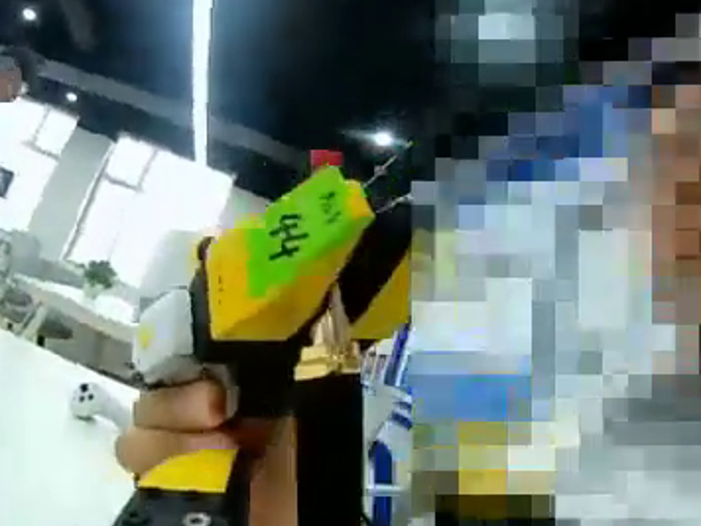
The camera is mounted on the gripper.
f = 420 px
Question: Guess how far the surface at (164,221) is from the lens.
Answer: 4.431 m

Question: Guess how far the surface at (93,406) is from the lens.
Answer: 0.505 m

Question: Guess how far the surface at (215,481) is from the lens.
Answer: 0.084 m

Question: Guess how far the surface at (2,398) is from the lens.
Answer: 0.397 m

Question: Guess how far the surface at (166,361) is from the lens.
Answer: 0.138 m

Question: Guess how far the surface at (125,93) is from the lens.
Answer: 3.648 m

